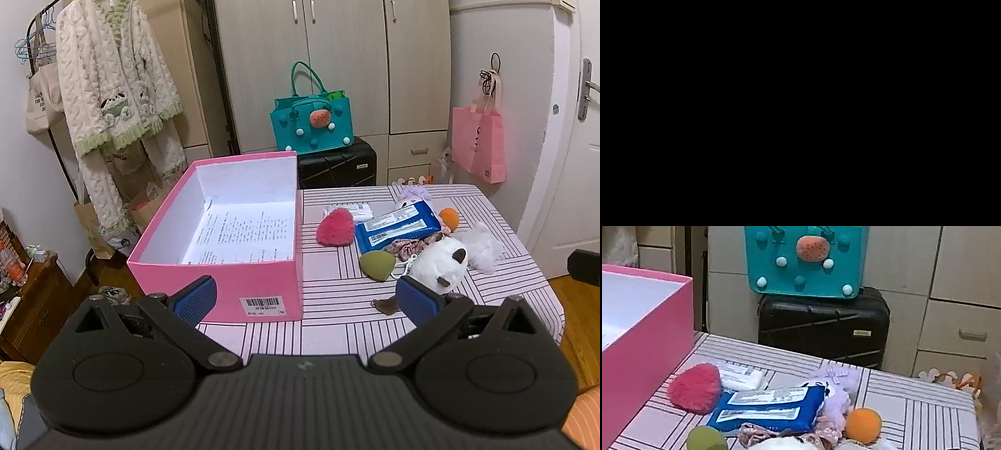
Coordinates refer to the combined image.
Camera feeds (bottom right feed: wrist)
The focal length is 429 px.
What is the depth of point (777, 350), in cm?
62.0
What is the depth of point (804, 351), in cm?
113.0
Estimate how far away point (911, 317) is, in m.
1.30
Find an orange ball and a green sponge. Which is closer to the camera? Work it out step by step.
Orange ball: at (862, 424), depth ≈ 44.8 cm
Green sponge: at (707, 446), depth ≈ 39.6 cm
Comparison: 39.6 < 44.8
Answer: green sponge
